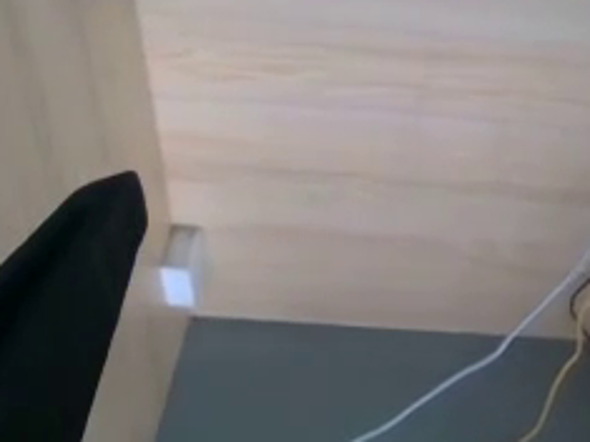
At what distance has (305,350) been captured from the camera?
1351mm

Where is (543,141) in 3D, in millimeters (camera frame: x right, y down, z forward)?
(325, -101, 1058)

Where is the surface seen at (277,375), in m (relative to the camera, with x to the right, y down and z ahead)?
(-0.021, 0.243, 1.323)

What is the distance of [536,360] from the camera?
4.280 feet

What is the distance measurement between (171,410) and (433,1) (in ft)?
2.371

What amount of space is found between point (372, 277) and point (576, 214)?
12.71 inches

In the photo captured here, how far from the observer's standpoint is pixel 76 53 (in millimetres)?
832

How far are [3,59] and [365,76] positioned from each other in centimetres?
45.7

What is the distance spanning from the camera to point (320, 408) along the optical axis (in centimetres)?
128.2

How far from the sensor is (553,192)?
3.665ft

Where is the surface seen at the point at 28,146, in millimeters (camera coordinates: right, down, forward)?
(-222, -62, 756)

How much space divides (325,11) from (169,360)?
598 mm

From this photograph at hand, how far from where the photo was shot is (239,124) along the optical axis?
43.17 inches

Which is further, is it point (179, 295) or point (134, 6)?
point (179, 295)

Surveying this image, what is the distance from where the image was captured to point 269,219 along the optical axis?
1.215m

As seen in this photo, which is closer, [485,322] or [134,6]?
[134,6]

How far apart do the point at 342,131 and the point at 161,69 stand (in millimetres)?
234

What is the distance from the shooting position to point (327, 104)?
3.477ft

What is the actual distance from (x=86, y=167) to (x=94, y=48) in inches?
4.64

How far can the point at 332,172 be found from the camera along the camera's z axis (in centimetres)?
113.7
